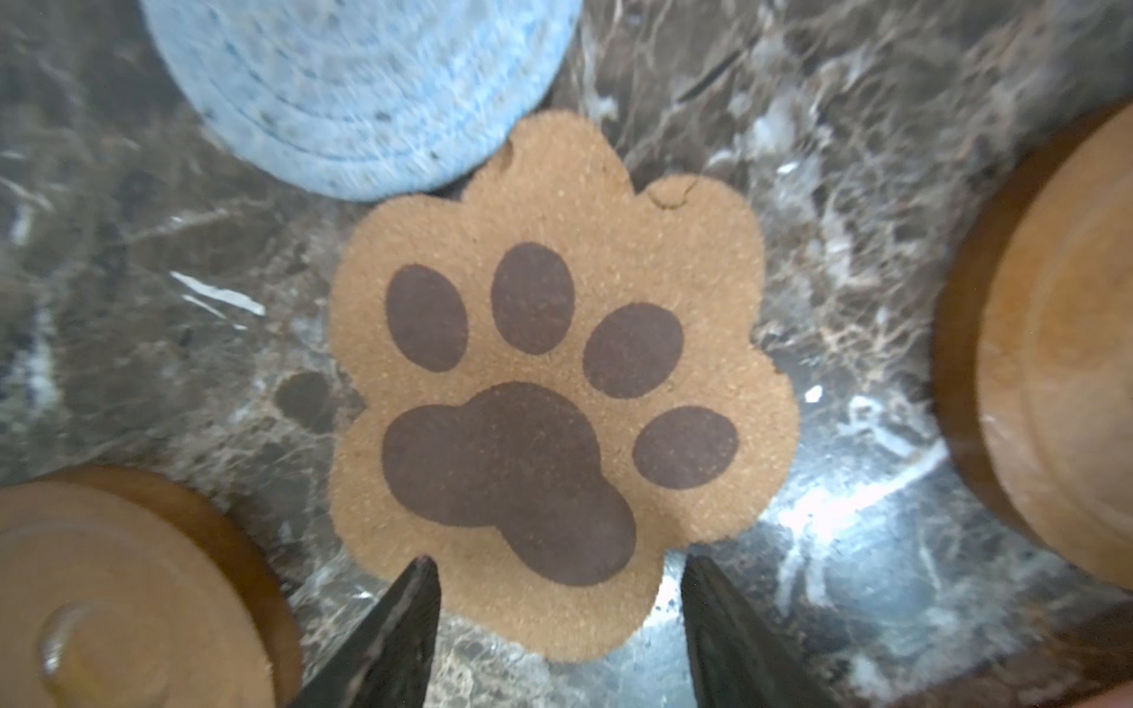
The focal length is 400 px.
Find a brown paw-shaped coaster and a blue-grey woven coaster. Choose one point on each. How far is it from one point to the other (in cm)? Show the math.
Brown paw-shaped coaster: at (576, 429), depth ≈ 9.9 cm
Blue-grey woven coaster: at (367, 99), depth ≈ 9.1 cm
Gap across the image ≈ 8.7 cm
Depth gap = 9.9 − 9.1 = 0.8 cm
Total distance = √(gap across the image² + depth gap²) = √(8.7² + 0.8²) = 8.7 cm
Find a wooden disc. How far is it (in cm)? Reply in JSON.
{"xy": [127, 625], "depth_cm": 11.1}
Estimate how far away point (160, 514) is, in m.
0.104
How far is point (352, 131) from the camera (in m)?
0.092
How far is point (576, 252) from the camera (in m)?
0.094
